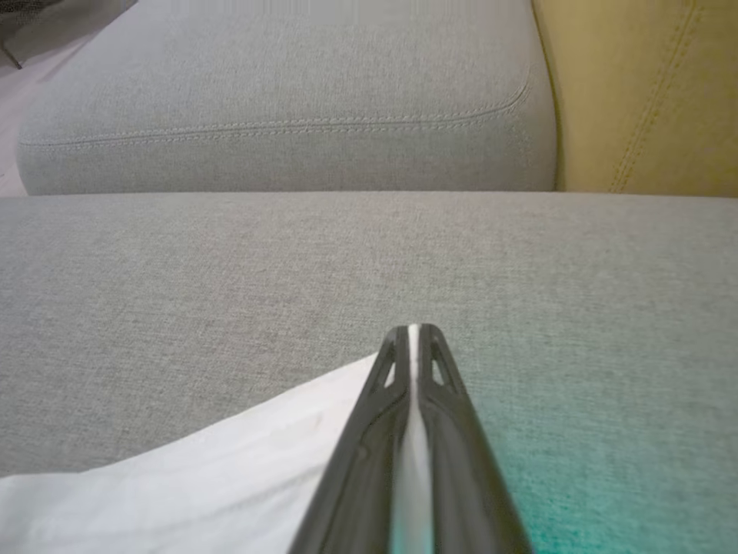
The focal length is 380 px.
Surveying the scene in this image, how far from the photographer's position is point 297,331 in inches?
5.62

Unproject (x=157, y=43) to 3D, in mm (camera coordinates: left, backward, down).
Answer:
(206, -405, -229)

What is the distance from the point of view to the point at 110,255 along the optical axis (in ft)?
0.644

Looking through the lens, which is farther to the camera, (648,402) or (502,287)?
(502,287)

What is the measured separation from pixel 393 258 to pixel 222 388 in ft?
0.270

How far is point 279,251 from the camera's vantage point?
7.01 inches

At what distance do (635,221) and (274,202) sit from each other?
0.180 m

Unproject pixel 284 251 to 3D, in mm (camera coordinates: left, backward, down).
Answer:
(38, -178, -11)

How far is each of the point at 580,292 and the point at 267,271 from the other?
0.127 meters

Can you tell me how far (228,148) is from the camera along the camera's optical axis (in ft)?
1.131

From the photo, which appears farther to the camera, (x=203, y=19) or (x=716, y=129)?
(x=203, y=19)

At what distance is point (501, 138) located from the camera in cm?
30.9

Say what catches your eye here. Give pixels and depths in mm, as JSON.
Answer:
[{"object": "yellow cushion", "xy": [723, 93], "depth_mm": 201}]

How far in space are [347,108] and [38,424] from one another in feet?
0.909

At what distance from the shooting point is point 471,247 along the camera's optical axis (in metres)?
0.162

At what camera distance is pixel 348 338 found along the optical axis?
137 millimetres

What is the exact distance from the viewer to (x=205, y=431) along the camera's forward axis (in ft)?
0.392
